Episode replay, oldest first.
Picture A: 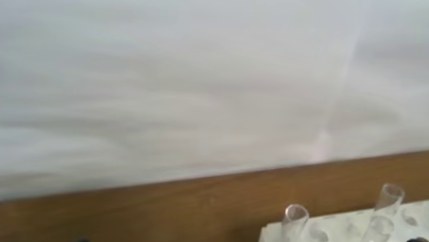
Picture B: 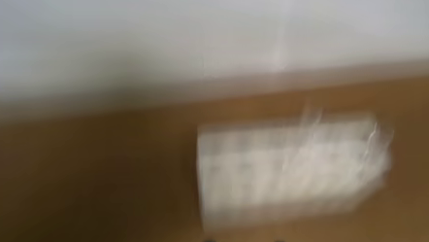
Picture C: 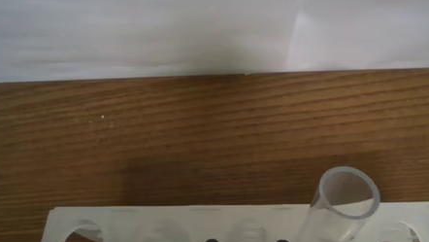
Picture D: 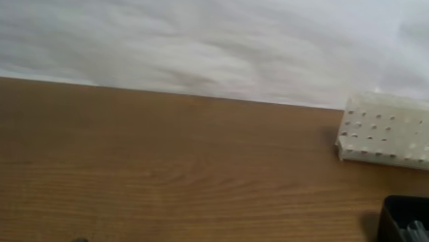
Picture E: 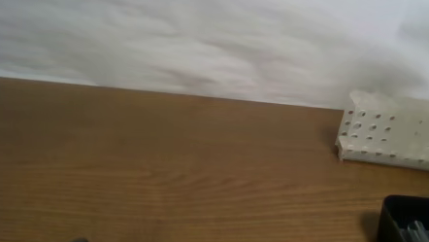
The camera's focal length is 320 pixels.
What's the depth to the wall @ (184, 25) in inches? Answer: 23.1
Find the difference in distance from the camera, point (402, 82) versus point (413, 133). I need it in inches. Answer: 6.0
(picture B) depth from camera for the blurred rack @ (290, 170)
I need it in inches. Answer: 12.6
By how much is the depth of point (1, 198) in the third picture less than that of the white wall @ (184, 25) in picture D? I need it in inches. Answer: 14.1
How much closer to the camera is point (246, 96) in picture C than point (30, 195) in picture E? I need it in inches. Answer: 4.3
